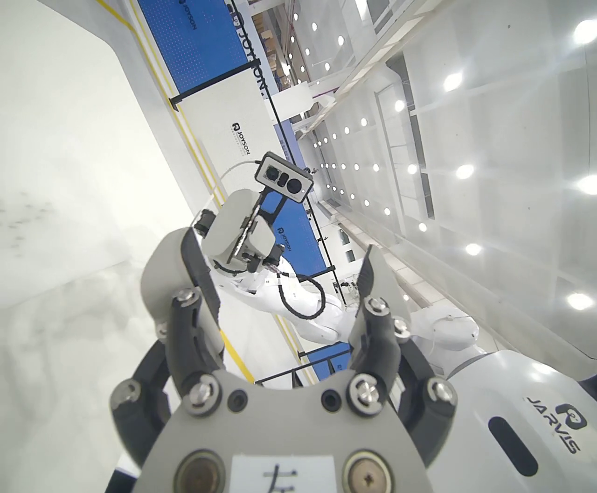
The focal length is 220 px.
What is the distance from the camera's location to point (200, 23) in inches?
90.59

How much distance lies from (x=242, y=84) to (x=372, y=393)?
3236 mm

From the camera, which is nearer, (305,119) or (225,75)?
(225,75)

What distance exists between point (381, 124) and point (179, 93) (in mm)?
4456

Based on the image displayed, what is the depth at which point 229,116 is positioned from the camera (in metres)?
2.70

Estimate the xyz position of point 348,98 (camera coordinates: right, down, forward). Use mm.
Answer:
(1529, -3899, 5739)

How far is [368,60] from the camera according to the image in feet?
13.99

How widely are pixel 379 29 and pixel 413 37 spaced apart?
2.041 feet

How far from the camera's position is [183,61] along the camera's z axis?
245.0 centimetres

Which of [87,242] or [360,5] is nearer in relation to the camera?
[87,242]

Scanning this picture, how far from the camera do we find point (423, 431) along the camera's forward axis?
62 mm

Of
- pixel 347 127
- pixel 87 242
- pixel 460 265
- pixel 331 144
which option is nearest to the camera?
pixel 87 242

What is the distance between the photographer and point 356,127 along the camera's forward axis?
5949 millimetres

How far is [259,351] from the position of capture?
2.69 meters

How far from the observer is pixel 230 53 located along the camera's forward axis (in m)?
2.44

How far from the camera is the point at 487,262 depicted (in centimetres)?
422.8

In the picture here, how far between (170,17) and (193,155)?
1.49m

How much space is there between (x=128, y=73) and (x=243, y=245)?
8.814ft

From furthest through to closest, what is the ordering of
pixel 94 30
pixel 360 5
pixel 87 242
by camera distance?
pixel 360 5, pixel 94 30, pixel 87 242

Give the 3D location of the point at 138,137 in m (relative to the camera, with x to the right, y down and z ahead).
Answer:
(-0.334, -0.242, 0.474)

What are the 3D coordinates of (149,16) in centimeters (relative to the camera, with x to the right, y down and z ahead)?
(-157.2, -257.2, 223.4)

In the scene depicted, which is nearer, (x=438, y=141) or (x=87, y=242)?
(x=87, y=242)

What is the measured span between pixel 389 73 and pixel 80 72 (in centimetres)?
572.7
